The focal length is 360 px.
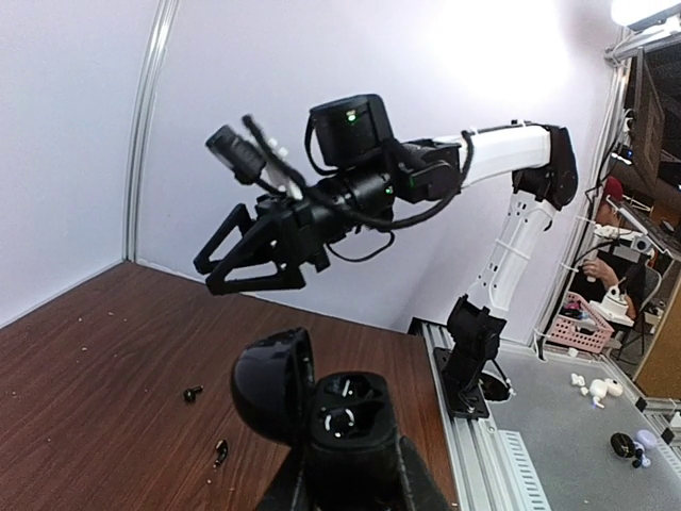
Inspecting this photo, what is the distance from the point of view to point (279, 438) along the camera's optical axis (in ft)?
0.258

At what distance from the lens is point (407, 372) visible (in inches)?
23.62

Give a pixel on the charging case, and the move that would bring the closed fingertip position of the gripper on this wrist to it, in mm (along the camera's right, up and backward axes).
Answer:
(351, 409), offset (-1, 19, 13)

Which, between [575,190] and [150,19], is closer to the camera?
[575,190]

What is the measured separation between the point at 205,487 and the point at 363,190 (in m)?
0.339

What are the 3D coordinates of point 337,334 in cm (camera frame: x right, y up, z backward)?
(-2.2, -12.9, -66.9)

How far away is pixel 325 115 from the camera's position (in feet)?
0.984

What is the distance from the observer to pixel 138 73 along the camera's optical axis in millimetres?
629

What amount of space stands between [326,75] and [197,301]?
51.8 centimetres

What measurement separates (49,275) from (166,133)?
403 mm

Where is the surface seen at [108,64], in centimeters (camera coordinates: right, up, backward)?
(-48.1, 40.1, -52.3)

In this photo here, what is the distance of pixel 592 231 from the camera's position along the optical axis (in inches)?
26.23

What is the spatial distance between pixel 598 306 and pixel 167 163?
57.98 inches

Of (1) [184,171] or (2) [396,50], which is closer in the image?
(2) [396,50]

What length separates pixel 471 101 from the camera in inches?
25.28

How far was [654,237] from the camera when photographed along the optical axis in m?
0.528

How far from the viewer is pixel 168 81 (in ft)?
2.203
